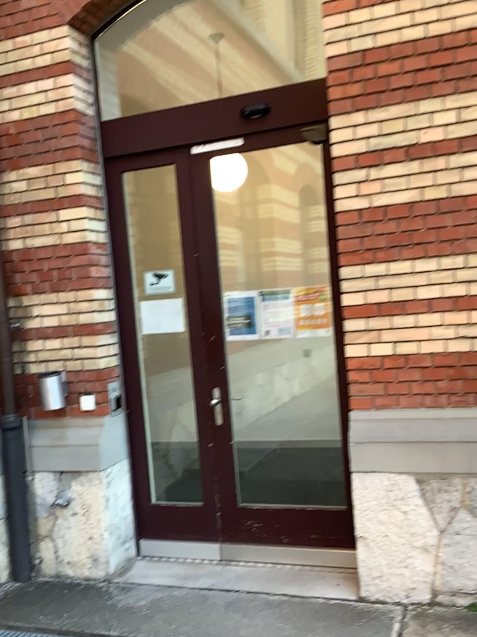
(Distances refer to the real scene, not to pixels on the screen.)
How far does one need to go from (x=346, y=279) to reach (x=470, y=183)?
768 mm

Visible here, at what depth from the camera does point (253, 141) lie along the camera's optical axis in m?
4.31

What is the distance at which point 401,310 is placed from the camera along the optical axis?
3.81 meters

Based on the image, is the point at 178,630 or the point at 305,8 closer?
the point at 178,630

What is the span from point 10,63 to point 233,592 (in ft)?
11.2

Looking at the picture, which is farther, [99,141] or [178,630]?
[99,141]

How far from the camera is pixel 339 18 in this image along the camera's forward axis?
3.83 metres

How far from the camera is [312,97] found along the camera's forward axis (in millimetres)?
4156

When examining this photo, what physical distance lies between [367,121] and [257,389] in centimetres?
166

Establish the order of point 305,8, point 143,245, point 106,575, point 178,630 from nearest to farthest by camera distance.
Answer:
point 178,630
point 106,575
point 143,245
point 305,8

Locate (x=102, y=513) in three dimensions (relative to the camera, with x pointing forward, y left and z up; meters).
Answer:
(4.50, 0.85, -1.22)

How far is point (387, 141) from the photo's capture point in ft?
12.4

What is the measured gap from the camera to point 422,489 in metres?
3.74

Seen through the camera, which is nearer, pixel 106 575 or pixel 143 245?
pixel 106 575

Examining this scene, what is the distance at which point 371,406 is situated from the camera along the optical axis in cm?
388

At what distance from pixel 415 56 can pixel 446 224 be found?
85 centimetres

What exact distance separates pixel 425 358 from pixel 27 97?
282 cm

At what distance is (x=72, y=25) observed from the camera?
4.33 m

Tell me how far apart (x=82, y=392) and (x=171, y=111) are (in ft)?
6.02

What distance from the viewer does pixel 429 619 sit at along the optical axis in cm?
354

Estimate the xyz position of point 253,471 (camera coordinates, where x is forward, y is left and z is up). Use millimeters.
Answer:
(4461, -96, -944)

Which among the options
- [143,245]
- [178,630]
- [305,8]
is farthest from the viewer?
[305,8]

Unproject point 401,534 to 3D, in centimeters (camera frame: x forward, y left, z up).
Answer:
(377, -85, -112)
